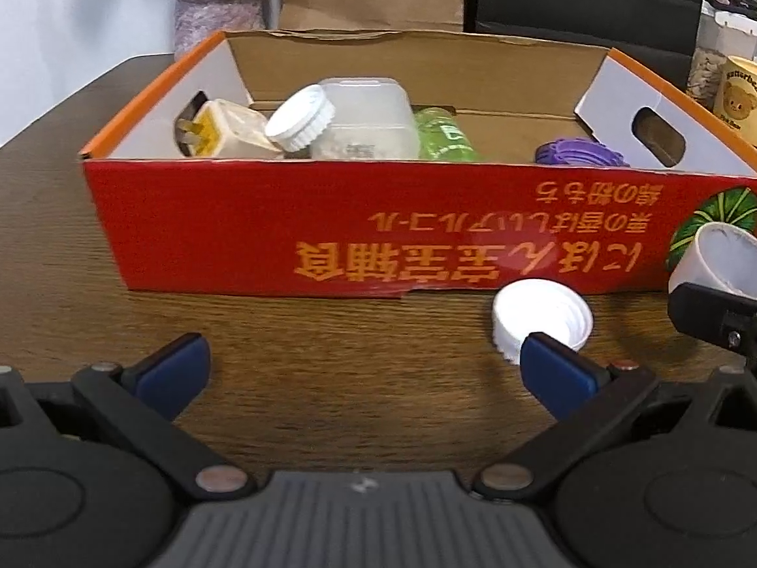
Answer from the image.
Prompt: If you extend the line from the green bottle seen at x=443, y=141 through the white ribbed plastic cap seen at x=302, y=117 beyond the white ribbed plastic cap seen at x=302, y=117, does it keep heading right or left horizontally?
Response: left

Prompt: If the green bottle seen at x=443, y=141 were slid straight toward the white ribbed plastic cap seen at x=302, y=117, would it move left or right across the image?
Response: left

